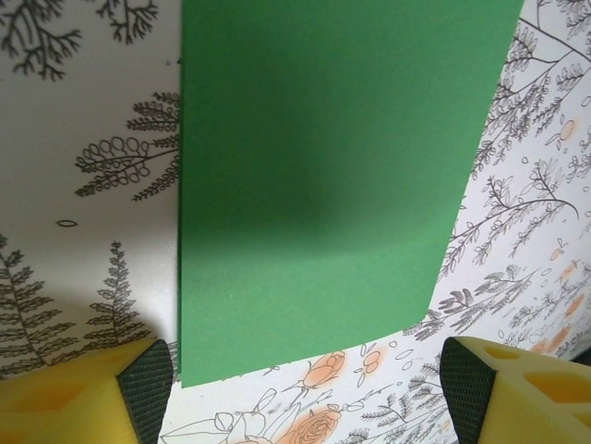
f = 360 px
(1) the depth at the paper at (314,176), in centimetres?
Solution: 9.6 centimetres
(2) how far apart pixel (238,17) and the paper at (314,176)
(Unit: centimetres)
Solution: 4.1 centimetres
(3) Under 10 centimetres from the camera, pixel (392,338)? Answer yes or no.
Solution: no
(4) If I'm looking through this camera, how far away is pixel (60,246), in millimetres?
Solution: 72 millimetres
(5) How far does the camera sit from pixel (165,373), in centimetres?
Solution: 9.1 centimetres
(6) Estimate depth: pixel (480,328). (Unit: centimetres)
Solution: 20.3 centimetres
